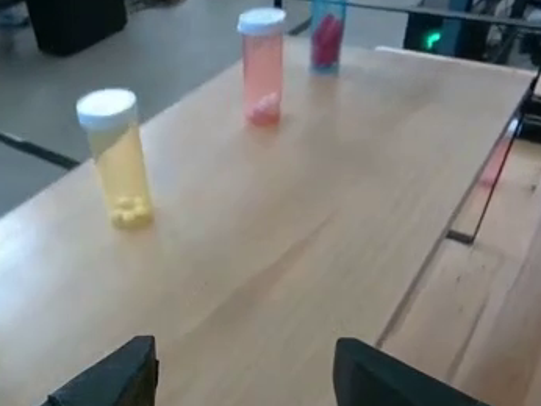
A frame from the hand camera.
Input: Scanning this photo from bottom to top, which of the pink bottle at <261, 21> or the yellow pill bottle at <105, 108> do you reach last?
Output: the pink bottle
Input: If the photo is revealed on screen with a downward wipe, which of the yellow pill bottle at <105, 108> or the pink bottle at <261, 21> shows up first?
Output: the pink bottle
